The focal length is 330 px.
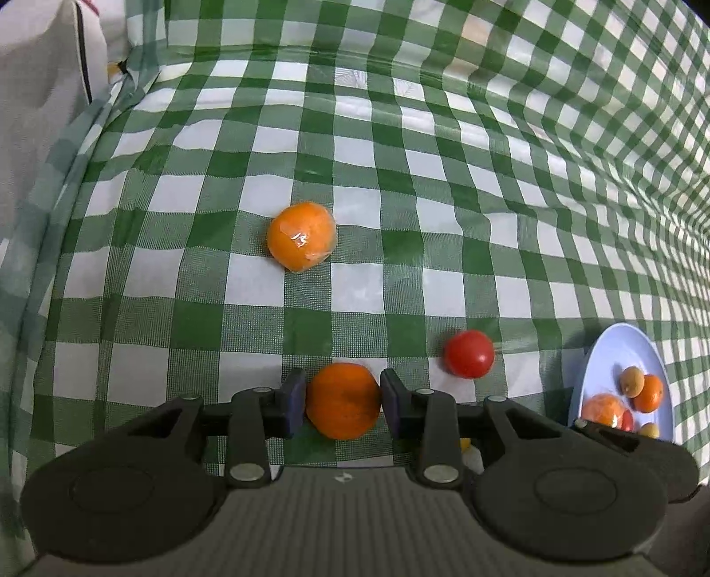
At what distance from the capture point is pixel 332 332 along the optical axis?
178 millimetres

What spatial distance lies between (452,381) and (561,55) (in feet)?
1.297

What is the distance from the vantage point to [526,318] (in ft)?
0.710

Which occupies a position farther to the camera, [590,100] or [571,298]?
[590,100]

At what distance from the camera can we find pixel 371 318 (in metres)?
0.188

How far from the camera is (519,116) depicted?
1.063 ft

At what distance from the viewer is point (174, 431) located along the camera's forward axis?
6.9 cm

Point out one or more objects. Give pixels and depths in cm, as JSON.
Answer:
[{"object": "round orange", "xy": [343, 400], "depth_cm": 13.4}, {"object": "checked cloth", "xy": [355, 147], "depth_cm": 23.6}]

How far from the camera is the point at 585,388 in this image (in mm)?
199

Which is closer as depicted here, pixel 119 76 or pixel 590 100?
pixel 119 76

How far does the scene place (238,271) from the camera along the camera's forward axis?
175mm

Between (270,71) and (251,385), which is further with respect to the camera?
(270,71)

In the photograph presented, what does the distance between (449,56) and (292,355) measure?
1.111 feet

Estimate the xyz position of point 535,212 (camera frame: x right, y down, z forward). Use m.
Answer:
(0.172, -0.075, 0.258)

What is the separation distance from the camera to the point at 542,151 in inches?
11.72

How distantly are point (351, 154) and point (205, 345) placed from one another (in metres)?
0.169

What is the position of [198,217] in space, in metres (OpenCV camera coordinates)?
(-0.089, -0.047, 0.180)

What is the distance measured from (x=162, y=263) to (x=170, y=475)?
0.139m
